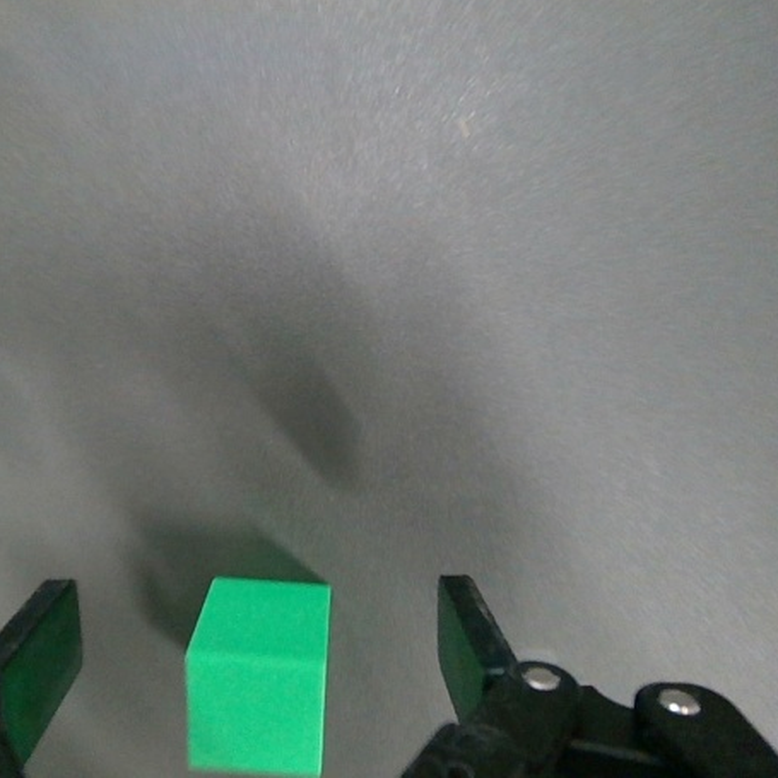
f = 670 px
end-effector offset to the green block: left: 0.1 cm, down: 0.4 cm, back: 0.7 cm
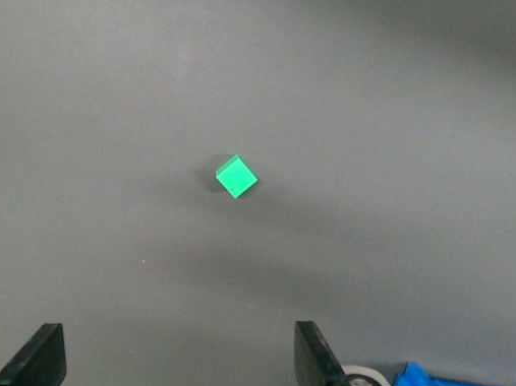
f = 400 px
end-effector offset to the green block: right: 4.6 cm, up: 6.4 cm, forward: 32.6 cm
